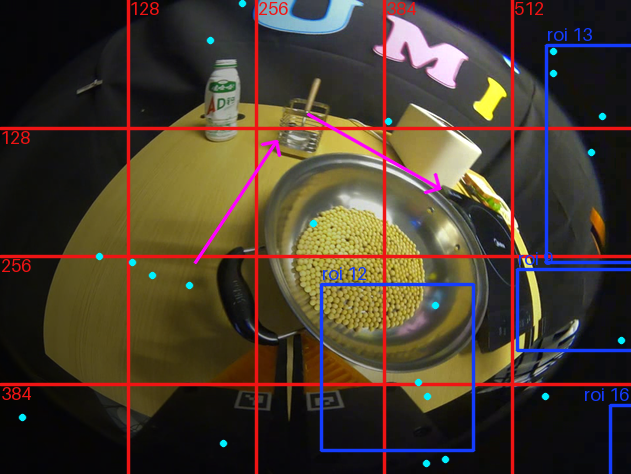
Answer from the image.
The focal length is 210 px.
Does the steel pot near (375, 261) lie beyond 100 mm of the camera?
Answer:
Yes
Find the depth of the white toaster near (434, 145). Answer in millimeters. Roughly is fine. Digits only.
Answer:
351
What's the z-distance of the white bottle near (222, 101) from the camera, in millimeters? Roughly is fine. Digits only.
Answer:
265
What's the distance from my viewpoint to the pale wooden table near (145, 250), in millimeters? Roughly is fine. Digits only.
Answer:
180
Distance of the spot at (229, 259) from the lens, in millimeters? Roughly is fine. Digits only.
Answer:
144
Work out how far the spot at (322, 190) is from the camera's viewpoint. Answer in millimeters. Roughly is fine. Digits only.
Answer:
262
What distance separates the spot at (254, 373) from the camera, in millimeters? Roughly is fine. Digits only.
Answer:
83
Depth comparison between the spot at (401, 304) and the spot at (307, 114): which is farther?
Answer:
spot at (307, 114)
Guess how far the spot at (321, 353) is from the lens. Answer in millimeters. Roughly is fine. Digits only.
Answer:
109
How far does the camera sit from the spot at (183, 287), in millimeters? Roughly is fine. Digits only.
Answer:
174
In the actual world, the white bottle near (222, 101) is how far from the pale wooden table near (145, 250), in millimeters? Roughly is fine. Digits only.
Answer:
302
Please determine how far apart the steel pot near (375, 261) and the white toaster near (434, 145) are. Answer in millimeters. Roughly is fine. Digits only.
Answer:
323
